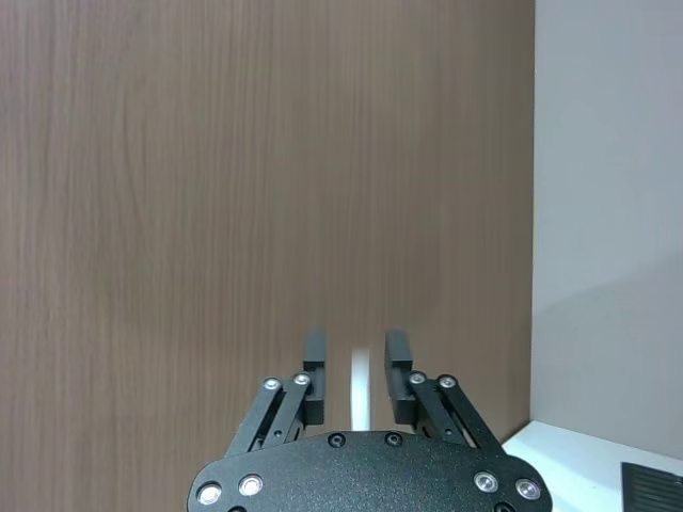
The spot at (549, 250) appears at a camera distance of 659mm.
The spot at (331, 212) appears at a camera distance of 354mm.
The spot at (141, 63) appears at a camera distance of 240mm.
